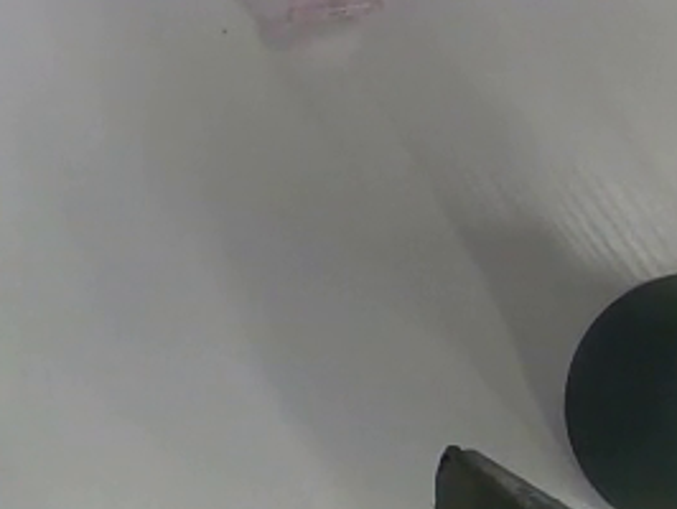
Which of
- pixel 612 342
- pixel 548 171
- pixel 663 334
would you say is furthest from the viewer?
pixel 548 171

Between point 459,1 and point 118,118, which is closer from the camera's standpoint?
point 118,118

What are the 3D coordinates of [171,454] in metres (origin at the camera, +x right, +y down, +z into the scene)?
(-0.056, 0.067, 0.328)

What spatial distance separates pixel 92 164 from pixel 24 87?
36 millimetres

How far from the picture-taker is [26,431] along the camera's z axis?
1.052 ft

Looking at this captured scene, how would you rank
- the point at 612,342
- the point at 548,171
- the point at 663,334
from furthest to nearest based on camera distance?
the point at 548,171 → the point at 612,342 → the point at 663,334

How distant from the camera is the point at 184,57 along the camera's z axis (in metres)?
0.35

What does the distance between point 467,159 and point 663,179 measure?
0.07 metres

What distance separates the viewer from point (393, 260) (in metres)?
0.35

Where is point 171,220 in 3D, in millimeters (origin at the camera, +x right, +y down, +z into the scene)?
(-57, -12, 338)

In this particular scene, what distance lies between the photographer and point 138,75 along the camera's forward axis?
0.34 meters

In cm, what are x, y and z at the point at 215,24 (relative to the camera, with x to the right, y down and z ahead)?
(-4.4, -7.9, 35.0)

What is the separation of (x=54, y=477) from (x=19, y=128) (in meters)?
0.12

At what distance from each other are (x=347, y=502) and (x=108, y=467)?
8.2 cm

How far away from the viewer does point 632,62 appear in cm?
37.3

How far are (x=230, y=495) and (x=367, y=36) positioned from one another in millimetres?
165

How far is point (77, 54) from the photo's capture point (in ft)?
1.12

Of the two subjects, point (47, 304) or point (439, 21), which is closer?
point (47, 304)

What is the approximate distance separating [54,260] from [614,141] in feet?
0.65

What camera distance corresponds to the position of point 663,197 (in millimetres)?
368

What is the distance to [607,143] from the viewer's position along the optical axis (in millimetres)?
368

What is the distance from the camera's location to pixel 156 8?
0.35 meters
